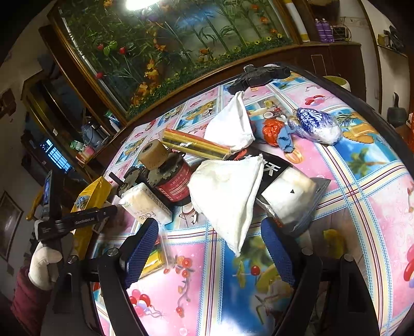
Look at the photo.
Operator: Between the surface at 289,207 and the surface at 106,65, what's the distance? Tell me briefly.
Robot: Around 173.7 cm, point to point.
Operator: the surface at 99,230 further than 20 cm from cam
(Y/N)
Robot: Y
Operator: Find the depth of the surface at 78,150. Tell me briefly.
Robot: Close to 157.9 cm.
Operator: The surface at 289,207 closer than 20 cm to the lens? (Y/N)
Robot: Y
